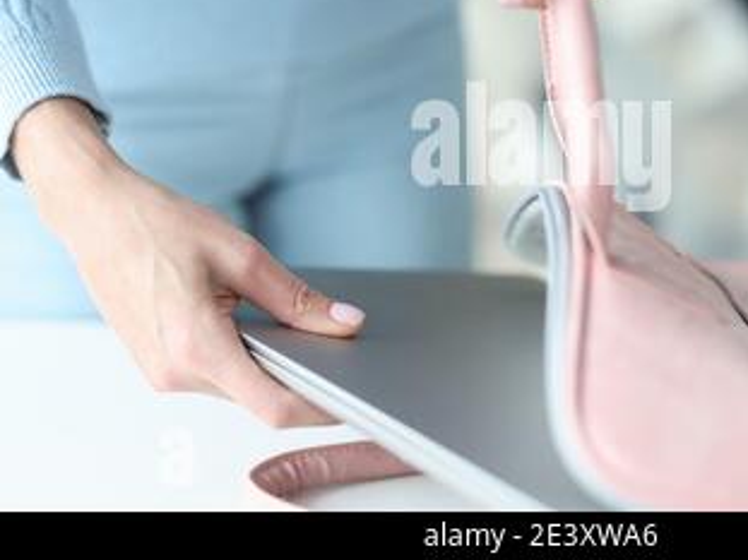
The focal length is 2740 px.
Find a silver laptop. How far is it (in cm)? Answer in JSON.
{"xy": [438, 378], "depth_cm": 109.4}
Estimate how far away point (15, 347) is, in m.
1.33
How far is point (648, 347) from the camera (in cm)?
95.7
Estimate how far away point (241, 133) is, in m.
1.42
